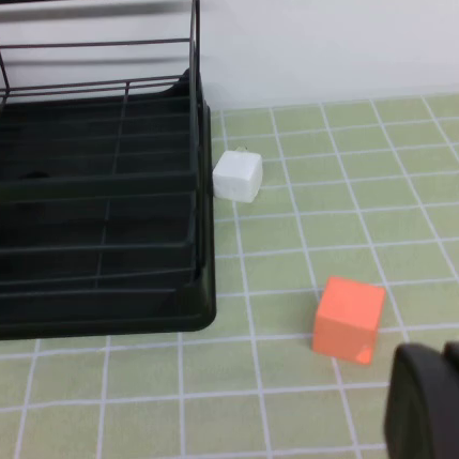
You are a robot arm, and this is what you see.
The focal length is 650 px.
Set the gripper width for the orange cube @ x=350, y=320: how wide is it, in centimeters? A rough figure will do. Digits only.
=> 4
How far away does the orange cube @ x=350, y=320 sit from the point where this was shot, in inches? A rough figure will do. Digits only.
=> 16
